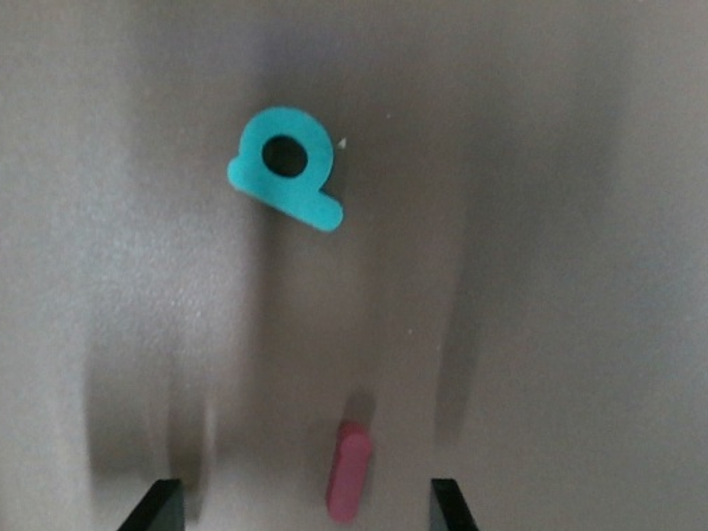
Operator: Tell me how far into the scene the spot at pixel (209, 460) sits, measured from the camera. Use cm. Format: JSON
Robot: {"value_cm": 15.1}
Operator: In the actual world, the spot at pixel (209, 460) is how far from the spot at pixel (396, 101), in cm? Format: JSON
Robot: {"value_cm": 11.3}
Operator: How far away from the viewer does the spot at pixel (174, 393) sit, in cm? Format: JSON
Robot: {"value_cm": 14.8}
